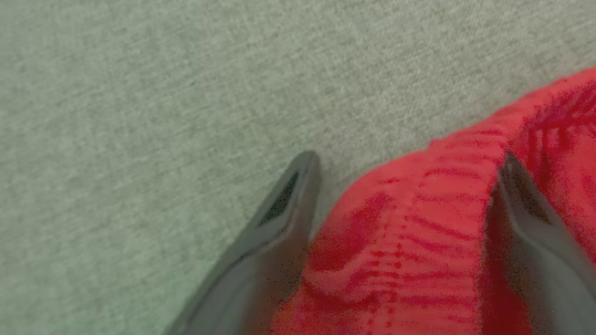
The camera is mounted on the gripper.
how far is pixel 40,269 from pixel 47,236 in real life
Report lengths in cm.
0.7 cm.
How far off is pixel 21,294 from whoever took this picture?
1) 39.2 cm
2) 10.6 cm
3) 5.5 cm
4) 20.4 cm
2
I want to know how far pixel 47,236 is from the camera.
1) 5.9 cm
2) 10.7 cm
2
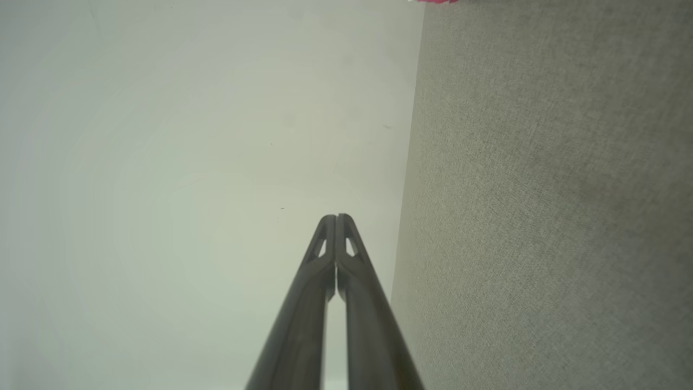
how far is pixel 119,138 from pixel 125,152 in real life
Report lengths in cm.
2.1 cm.
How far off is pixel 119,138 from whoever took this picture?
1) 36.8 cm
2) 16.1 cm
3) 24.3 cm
1
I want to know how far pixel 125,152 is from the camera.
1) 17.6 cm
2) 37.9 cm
2
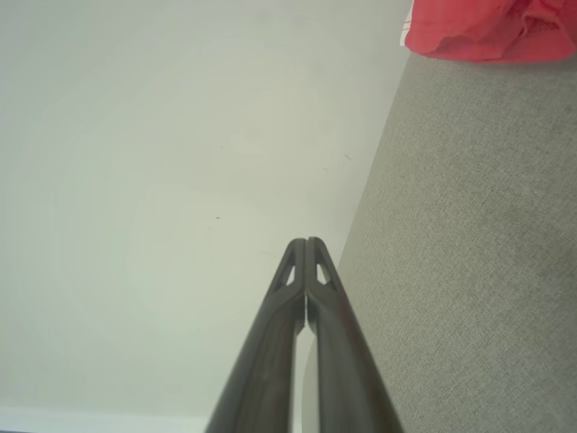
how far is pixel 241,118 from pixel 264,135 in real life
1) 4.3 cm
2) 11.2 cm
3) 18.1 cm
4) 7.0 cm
1
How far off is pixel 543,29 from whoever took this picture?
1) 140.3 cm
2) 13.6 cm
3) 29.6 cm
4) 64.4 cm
2
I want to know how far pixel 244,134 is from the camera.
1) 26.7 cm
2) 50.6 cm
2
